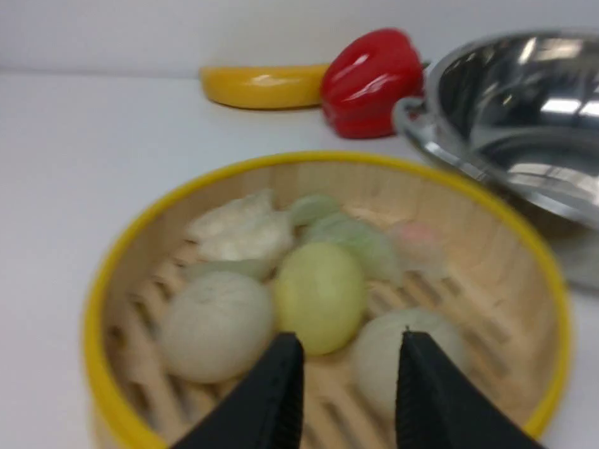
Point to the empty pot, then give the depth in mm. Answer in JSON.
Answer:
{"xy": [504, 78], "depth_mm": 482}

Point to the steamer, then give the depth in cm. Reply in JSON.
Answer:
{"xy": [326, 159], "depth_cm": 35.7}

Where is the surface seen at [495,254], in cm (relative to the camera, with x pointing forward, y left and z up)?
(32.6, -11.4, -1.8)

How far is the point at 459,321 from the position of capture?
31.0 centimetres

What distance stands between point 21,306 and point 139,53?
31.8cm

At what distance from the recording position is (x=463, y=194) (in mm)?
333

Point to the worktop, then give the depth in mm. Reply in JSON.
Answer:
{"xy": [17, 154], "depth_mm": 456}

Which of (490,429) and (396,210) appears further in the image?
(396,210)

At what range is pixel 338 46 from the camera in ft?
1.807

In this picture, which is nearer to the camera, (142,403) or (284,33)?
(142,403)

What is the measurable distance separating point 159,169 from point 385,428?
276 mm

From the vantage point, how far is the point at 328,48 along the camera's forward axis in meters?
0.553

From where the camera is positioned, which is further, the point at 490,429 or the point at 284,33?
the point at 284,33

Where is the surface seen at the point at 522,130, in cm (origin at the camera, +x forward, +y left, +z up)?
(48.4, -19.3, 8.2)

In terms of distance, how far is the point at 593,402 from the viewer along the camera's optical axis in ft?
0.981

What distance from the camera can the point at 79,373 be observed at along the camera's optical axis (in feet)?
0.952

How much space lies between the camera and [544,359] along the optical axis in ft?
0.886

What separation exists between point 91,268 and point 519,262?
25.0 centimetres

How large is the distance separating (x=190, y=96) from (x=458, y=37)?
0.856 feet

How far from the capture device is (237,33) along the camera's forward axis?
1.795 feet
